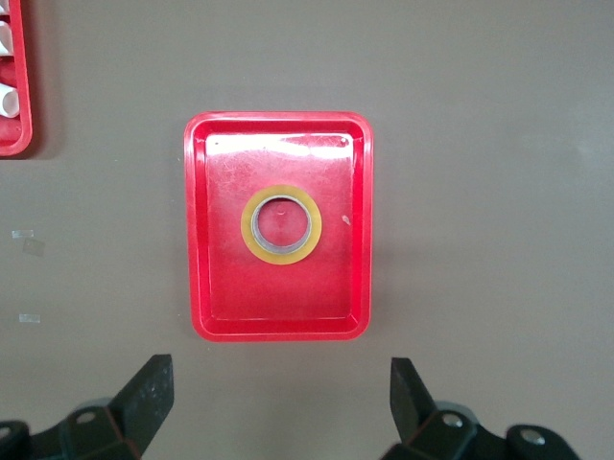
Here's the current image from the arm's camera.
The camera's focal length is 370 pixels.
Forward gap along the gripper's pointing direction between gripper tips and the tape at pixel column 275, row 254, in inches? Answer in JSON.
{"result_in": 13.8}

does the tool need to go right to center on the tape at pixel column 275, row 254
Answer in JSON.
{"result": false}

